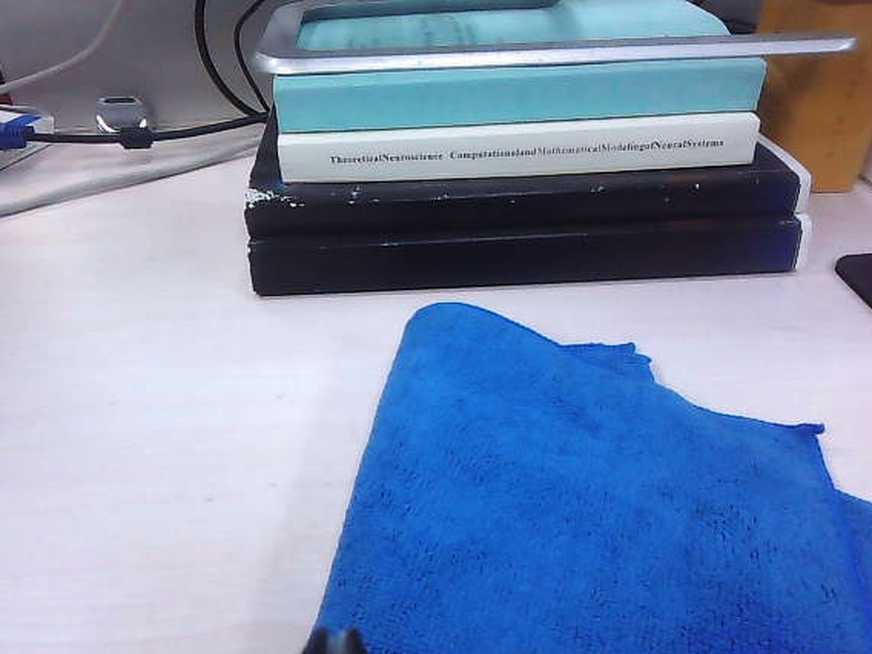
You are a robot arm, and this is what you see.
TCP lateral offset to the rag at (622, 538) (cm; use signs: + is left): -7.7
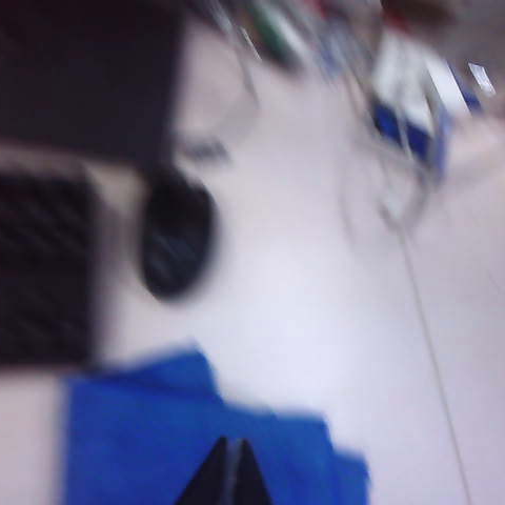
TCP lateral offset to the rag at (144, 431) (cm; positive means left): 7.3
